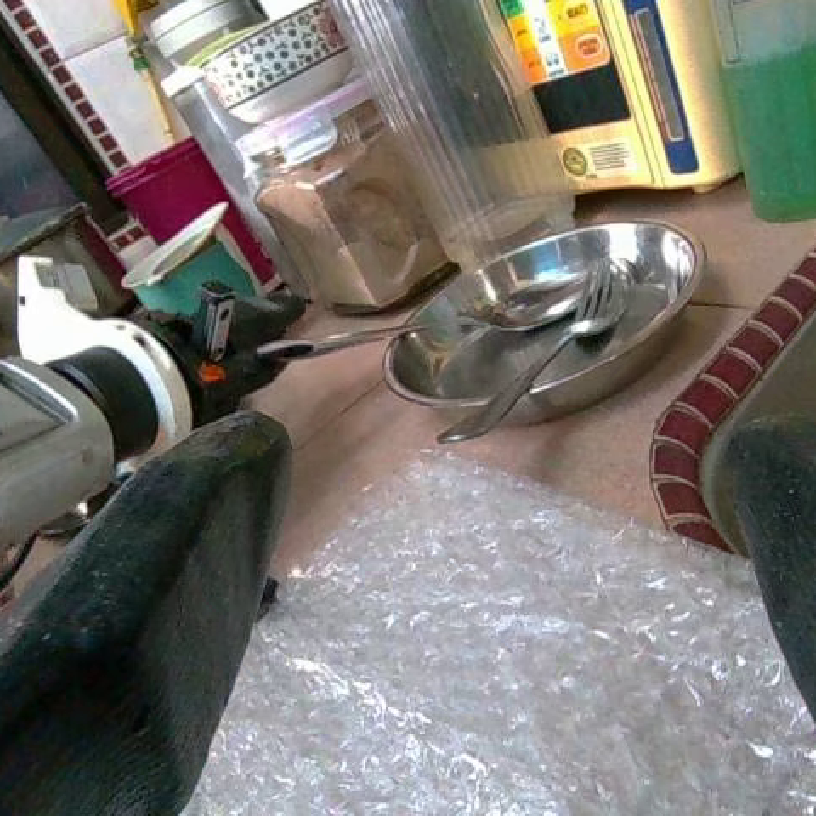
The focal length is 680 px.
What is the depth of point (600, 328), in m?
0.333
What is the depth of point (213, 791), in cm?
19.8
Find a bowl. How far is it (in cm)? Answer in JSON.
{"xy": [274, 67], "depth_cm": 41.1}
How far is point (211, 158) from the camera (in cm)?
55.1
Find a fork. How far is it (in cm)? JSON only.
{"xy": [604, 301], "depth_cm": 35.1}
